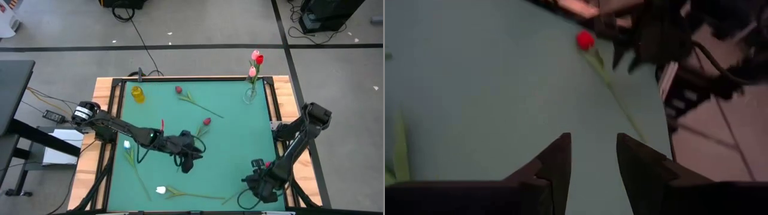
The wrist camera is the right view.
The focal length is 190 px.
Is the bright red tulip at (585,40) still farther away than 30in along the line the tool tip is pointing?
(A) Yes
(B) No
(B)
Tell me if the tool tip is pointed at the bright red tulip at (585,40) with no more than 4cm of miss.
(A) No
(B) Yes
(A)
